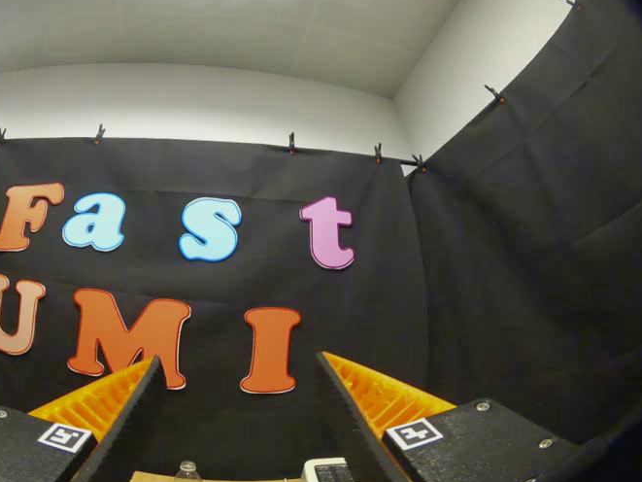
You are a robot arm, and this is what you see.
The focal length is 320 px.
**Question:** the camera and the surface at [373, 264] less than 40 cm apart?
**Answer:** No.

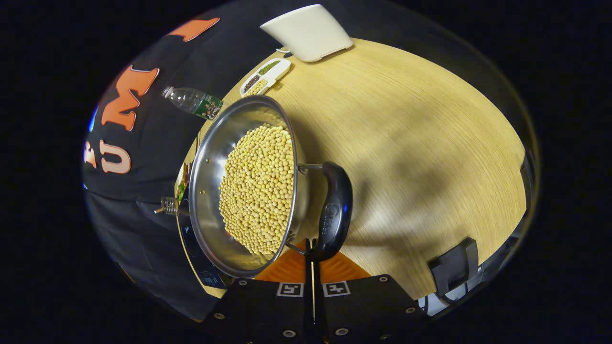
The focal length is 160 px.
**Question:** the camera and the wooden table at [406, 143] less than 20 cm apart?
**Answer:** Yes.

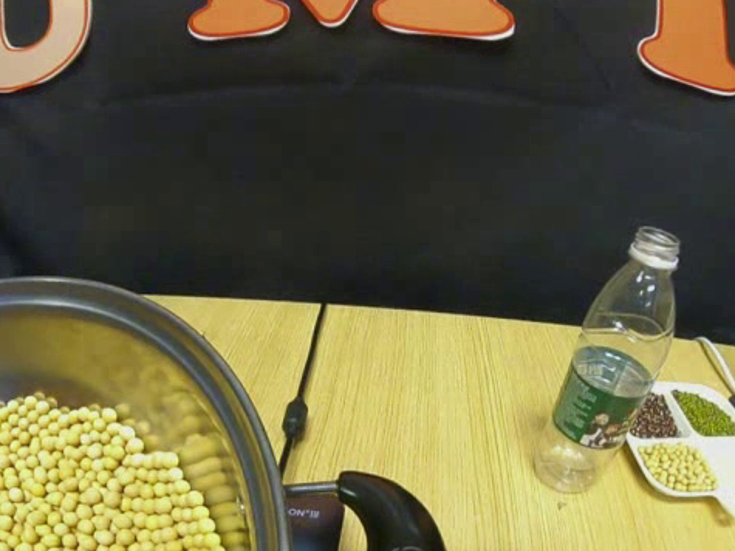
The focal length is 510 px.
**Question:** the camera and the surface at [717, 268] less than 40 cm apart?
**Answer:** No.

